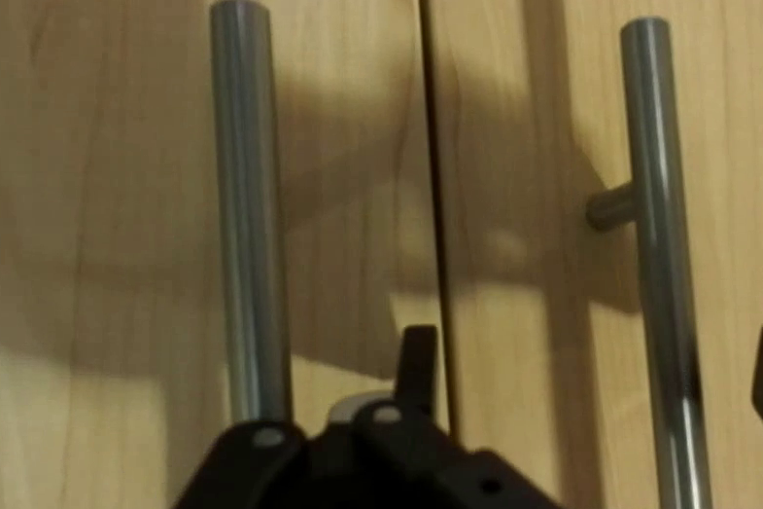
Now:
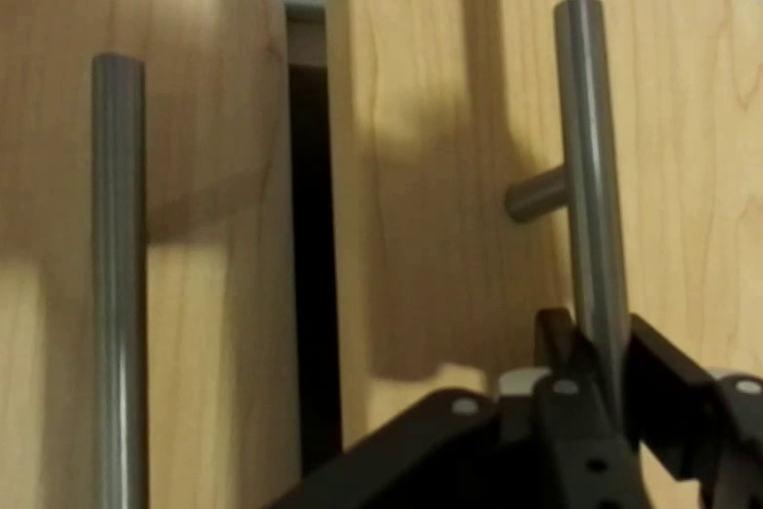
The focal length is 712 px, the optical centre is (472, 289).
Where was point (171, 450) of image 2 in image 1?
hidden
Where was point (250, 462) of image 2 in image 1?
hidden
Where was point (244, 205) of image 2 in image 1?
[378, 178]
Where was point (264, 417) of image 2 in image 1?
hidden
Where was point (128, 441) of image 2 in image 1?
hidden
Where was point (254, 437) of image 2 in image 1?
hidden
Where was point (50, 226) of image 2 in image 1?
[163, 209]
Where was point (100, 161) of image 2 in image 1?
[230, 130]
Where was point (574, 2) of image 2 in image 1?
moved
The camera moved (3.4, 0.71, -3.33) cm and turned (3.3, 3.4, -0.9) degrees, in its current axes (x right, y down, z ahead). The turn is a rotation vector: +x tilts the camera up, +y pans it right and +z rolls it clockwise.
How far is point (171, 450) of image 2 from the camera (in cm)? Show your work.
In image 1: hidden, so can't triangulate
Estimated depth ≈ 19.6 cm
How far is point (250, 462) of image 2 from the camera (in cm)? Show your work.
In image 1: hidden, so can't triangulate
Estimated depth ≈ 20.3 cm
